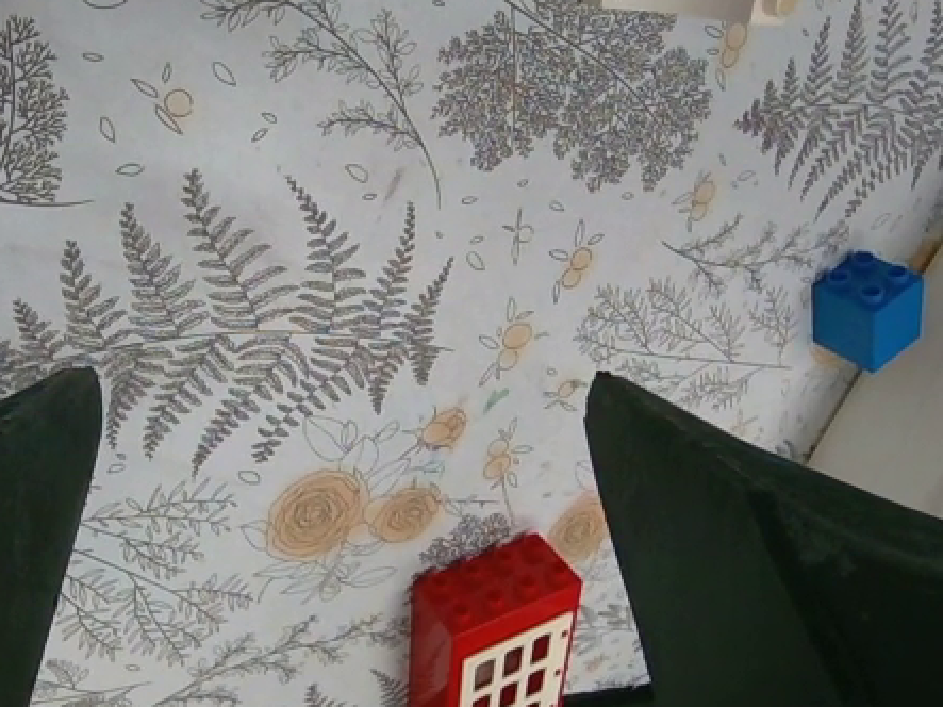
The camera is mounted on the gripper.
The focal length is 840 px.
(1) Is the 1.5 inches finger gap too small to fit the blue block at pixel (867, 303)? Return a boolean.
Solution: True
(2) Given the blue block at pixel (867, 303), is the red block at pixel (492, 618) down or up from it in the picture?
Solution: down
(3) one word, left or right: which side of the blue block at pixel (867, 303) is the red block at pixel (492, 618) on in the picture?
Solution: left
